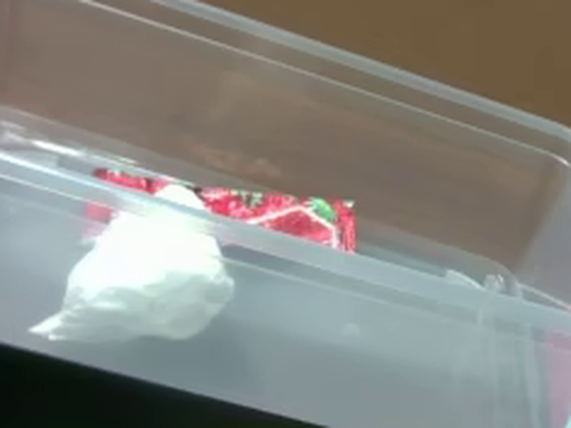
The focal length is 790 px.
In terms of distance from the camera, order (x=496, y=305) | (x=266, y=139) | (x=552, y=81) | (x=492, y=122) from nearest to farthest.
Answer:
(x=496, y=305), (x=492, y=122), (x=266, y=139), (x=552, y=81)

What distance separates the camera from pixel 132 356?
29.1cm

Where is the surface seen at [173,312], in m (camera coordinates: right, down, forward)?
(-0.035, 0.033, 0.278)

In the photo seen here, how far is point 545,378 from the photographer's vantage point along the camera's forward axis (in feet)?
0.882

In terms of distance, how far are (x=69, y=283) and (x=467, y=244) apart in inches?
9.35

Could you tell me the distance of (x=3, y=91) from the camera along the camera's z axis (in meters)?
0.442

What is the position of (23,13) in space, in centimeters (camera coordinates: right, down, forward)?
(-12.1, -9.6, 42.0)

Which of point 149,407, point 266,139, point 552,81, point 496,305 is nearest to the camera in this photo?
point 496,305

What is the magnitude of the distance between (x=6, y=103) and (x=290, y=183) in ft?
0.480

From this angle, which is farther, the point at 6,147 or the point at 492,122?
the point at 6,147

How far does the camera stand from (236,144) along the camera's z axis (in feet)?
1.432

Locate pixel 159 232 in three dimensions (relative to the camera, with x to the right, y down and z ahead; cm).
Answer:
(-3.7, 0.6, 25.9)

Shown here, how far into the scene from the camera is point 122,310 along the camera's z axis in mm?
281

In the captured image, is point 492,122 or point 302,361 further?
point 492,122

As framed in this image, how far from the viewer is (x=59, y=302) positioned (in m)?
0.284

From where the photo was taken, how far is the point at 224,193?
0.443m

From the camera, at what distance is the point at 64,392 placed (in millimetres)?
279

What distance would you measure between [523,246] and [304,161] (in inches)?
5.12

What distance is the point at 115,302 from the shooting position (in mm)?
280

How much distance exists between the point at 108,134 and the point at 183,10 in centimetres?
8.1

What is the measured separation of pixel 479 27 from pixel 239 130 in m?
0.230

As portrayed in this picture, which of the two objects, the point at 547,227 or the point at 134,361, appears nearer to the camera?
the point at 134,361

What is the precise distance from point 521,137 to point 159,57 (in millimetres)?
187
